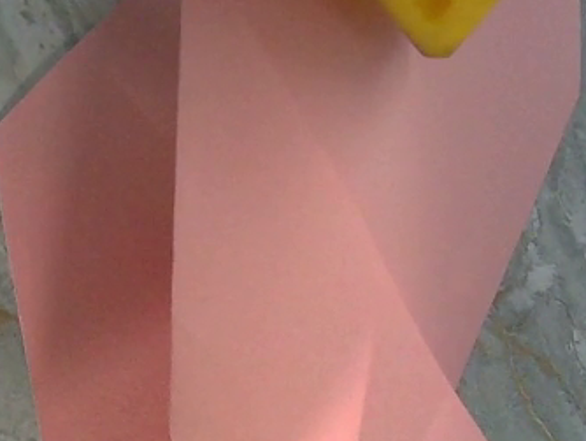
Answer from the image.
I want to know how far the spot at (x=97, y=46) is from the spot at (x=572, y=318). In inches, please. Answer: 4.6 in
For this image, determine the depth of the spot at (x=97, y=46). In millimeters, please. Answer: 133 mm
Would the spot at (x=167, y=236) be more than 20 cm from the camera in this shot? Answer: No
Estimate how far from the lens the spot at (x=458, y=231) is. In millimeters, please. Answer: 138 mm
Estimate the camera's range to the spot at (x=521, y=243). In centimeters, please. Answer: 15.7 cm
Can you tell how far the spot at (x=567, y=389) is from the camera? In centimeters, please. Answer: 14.7 cm
